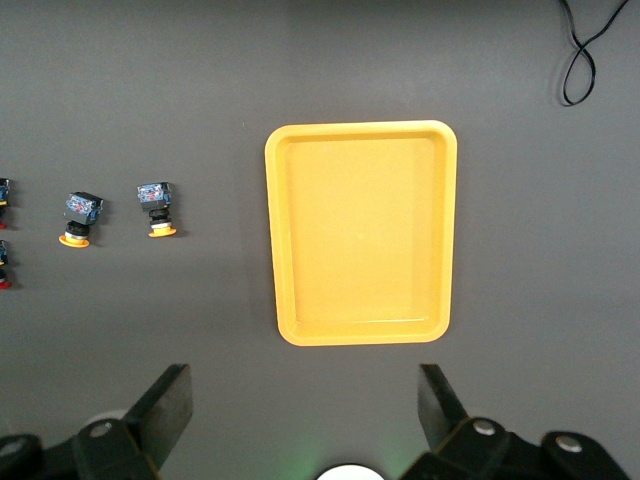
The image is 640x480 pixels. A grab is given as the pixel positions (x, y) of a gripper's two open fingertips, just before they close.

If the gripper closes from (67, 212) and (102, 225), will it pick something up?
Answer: Yes

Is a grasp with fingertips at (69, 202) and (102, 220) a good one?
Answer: Yes

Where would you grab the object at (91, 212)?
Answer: [[62, 211], [108, 224]]

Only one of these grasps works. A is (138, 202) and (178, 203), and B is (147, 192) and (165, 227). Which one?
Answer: A

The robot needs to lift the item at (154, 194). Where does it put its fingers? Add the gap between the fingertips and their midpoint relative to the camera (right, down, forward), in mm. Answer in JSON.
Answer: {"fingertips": [[144, 182], [168, 237]], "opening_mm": 89, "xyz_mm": [-252, -47, 584]}

